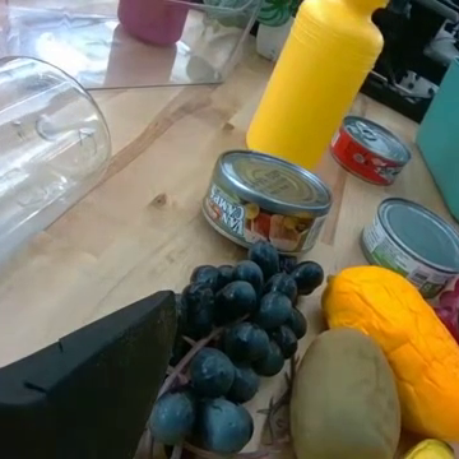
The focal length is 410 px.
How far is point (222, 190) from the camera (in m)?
0.254
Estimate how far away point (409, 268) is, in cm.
30.1
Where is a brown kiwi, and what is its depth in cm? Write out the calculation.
Position in the image: (344, 395)
Opposite edges: (292, 393), (397, 393)
Size in the image = 397 − 292 = 105 px
Actual size ≈ 4.7 cm
Depth = focal length × actual size / size in the image = 410 × 4.7 / 105 = 18.4 cm
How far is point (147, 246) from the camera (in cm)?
24.3
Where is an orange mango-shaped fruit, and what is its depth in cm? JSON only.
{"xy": [415, 346], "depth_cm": 21.0}
